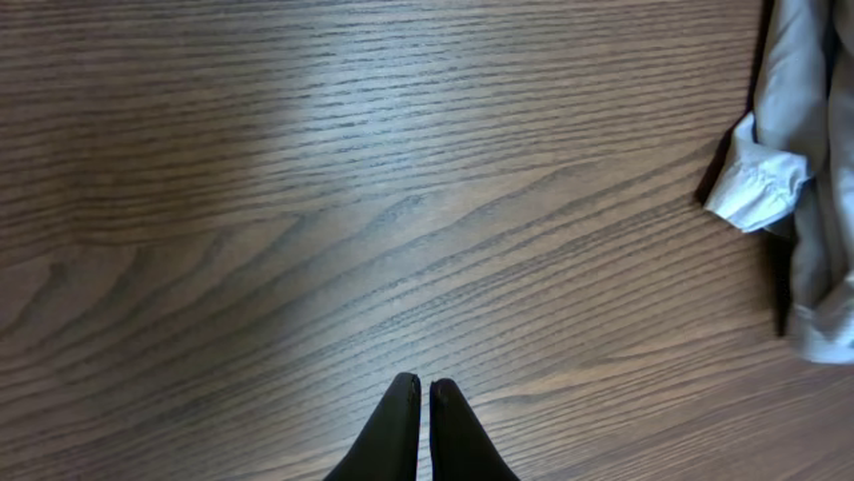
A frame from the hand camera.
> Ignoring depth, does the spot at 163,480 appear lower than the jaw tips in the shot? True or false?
true
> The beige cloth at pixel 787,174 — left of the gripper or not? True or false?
false
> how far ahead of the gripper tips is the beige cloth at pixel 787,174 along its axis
about 162 millimeters
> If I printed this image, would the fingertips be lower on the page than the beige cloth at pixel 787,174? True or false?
true
